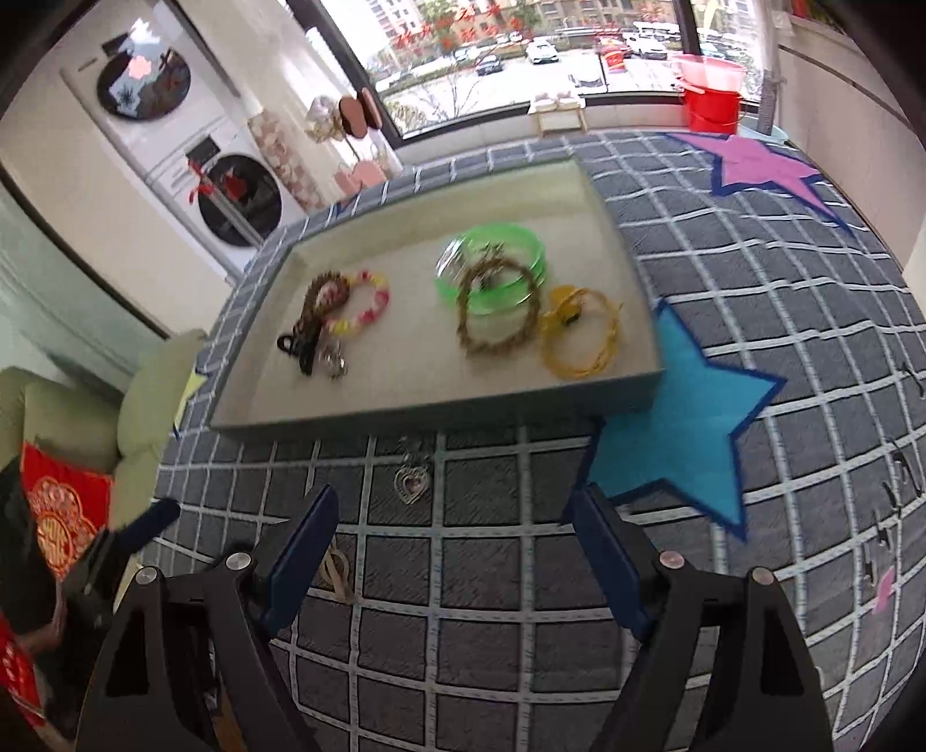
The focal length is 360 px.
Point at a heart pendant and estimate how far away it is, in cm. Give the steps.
Position in the image: (412, 481)
Opposite edges: (412, 467), (412, 503)
Apparent size = 503 − 467 = 36 px
Physical size ≈ 1.9 cm
Depth = focal length × physical size ÷ apparent size = 360 × 1.9 ÷ 36 = 19.0 cm
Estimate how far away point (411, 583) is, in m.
0.154
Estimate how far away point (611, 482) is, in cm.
14.4
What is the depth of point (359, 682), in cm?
13.2
